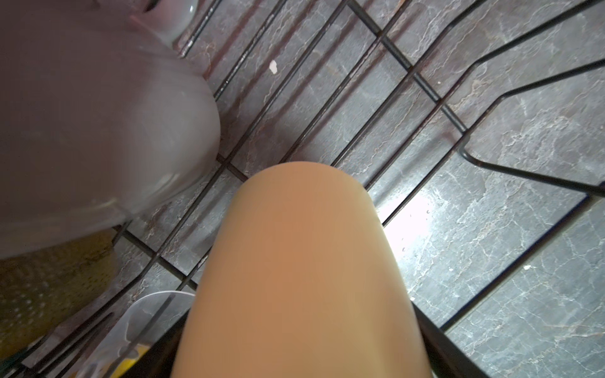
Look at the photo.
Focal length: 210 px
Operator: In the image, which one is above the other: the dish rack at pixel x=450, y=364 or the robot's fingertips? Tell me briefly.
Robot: In the image, the robot's fingertips are above the dish rack at pixel x=450, y=364.
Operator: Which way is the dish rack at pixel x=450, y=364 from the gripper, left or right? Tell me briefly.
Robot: Right, judging by the image.
